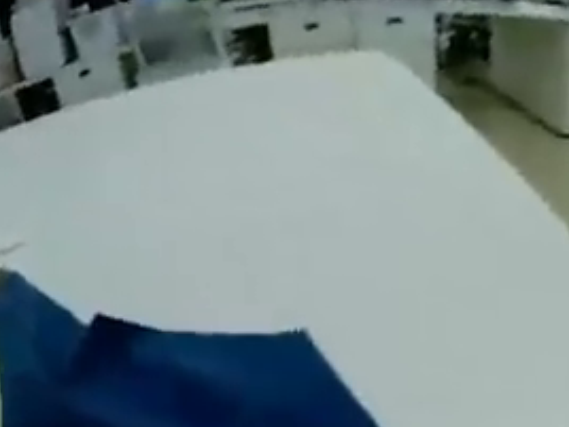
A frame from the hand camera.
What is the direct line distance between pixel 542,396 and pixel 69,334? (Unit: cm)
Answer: 26.3 cm
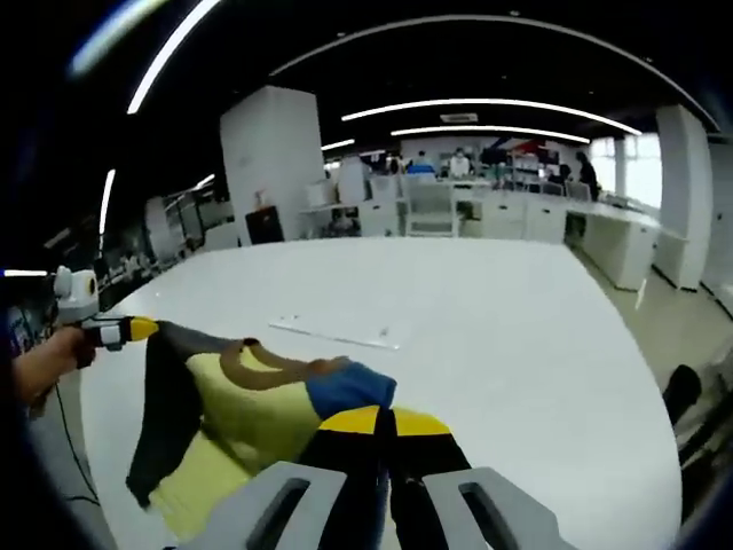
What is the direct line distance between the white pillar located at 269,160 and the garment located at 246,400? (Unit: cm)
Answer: 300.8 cm
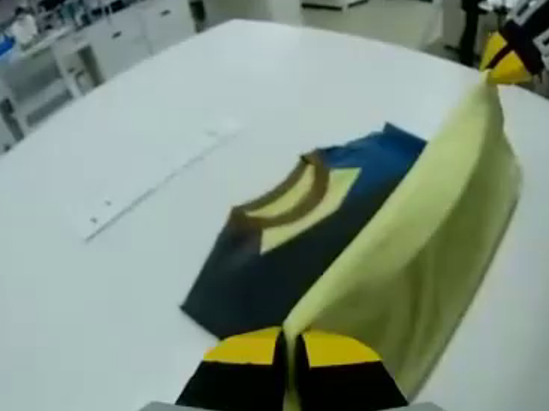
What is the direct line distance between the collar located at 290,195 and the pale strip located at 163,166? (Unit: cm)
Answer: 21.2 cm
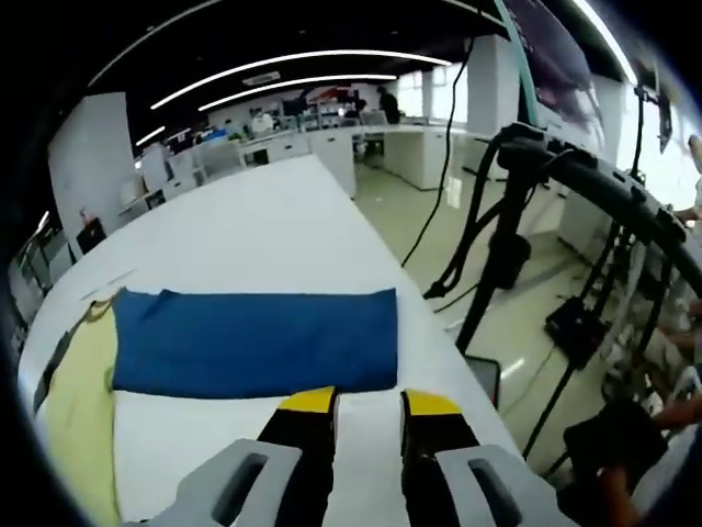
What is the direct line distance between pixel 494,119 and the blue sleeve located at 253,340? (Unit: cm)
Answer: 387.0 cm
